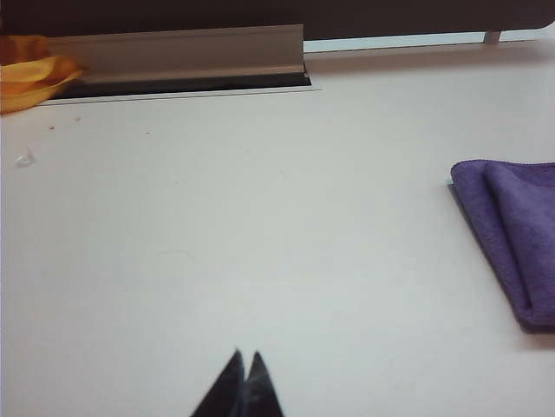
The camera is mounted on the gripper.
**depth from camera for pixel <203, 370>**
21.4cm

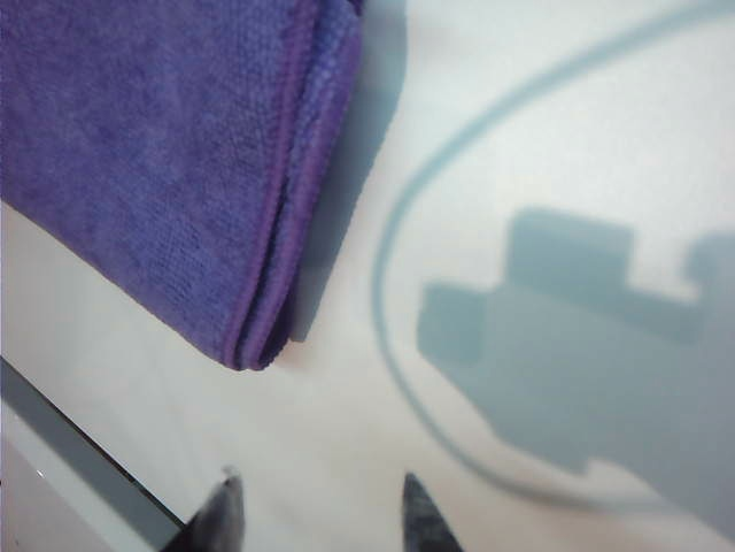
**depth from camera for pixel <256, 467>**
21.2cm

